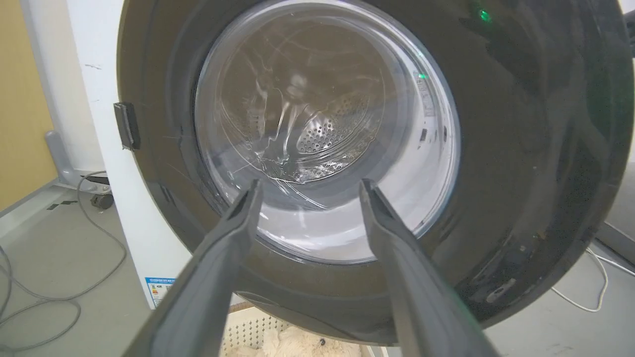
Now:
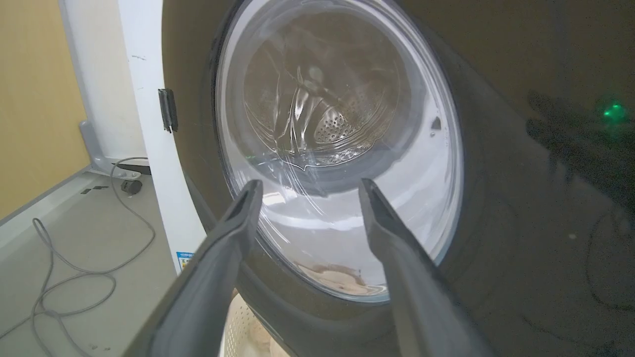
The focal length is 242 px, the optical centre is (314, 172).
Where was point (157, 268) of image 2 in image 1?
[127, 292]
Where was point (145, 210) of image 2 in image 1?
[115, 227]
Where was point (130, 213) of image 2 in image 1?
[100, 230]
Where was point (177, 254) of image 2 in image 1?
[146, 279]
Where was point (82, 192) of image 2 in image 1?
[49, 208]
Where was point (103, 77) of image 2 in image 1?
[72, 84]
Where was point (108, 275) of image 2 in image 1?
[73, 302]
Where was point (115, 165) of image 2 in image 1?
[84, 178]
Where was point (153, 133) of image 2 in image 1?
[111, 151]
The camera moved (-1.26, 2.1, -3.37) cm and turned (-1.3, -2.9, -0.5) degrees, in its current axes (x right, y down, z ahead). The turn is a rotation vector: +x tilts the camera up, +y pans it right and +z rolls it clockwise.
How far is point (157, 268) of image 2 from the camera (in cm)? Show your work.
Match in image 1: (127, 292)
Lens distortion: too large to triangulate
Estimated depth ≈ 65.6 cm
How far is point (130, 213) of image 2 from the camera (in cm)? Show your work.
Match in image 1: (100, 230)
Lens distortion: too large to triangulate
Estimated depth ≈ 83.3 cm
